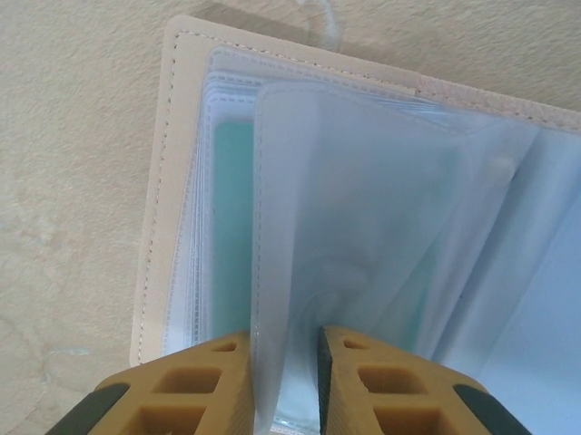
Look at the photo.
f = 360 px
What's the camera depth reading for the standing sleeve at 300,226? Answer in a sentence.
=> The scene depth at the standing sleeve at 300,226 is 3.3 inches.
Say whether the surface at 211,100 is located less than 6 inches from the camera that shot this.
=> Yes.
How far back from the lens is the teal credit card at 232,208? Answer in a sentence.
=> In this image, the depth of the teal credit card at 232,208 is roughly 3.5 inches.
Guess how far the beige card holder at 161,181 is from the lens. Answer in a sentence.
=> The beige card holder at 161,181 has a depth from the camera of 3.9 inches.
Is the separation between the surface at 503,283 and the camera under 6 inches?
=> Yes.
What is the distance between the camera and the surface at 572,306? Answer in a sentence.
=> Measured from the camera, the surface at 572,306 is 3.2 inches away.
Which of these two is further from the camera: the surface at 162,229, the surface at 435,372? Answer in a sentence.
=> Of the two, the surface at 162,229 and the surface at 435,372, the farther is the surface at 162,229.
